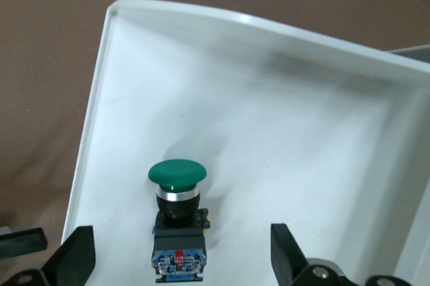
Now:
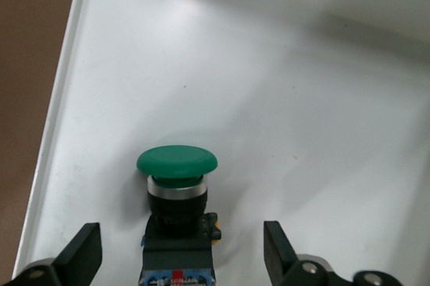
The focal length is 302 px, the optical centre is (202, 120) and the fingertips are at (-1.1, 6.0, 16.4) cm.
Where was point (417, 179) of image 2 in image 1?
[362, 178]
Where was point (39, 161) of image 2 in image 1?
[75, 173]
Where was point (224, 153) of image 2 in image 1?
[212, 163]
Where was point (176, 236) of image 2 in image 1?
[177, 226]
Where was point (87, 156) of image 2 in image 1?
[110, 168]
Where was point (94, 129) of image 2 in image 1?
[115, 148]
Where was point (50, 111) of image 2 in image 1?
[82, 137]
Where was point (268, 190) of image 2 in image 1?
[246, 190]
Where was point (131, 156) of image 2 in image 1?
[143, 167]
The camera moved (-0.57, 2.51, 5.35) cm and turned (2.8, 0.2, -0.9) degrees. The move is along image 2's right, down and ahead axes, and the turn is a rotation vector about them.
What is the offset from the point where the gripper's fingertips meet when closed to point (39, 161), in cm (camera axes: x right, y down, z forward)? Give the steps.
Same point in image 1: (75, 173)
Lens distortion: small
Without the rotation = (75, 173) rotated by (-2.8, -0.2, 0.9) degrees = (72, 186)
Disparity in x = 72 - 39 = 33 px
Pixels from centre = 72 - 202 = -130 px
Depth = (focal length * move right - pixels from centre * move ahead) / disparity = (302 * (-0.57) - (-130) * 5.35) / 33 = (-172.14 - (-695.5)) / 33 = 523.36 / 33 = 15.9 cm
Right of the camera = (x - centre x) * depth / focal length = (39 - 202) * 15.9 / 302 = -8.6 cm
Down from the camera = (y - centre y) * depth / focal length = (161 - 120) * 15.9 / 302 = 2.2 cm
Offset = (right, down, depth) - fingertips = (-8.6, 2.2, 15.9) - (-1.1, 6.0, 16.4) = (-7.5, -3.8, -0.5) cm
Would the fingertips close on that exact spot? no
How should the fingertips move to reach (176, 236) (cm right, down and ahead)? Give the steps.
Same point in image 1: (177, 226)
Lens distortion: small
Without the rotation = (177, 226) rotated by (-2.8, -0.2, 0.9) degrees = (174, 242)
Disparity in y = 242 - 236 = 6 px, too small to triangulate
Depth by eye ~ 14.6 cm
Right of the camera = (x - centre x) * depth / focal length = (176 - 202) * 14.6 / 302 = -1.3 cm
Down from the camera = (y - centre y) * depth / focal length = (236 - 120) * 14.6 / 302 = 5.6 cm
Offset = (right, down, depth) - fingertips = (-1.3, 5.6, 14.6) - (-1.1, 6.0, 16.4) = (-0.2, -0.4, -1.8) cm
Would the fingertips close on that exact spot? yes
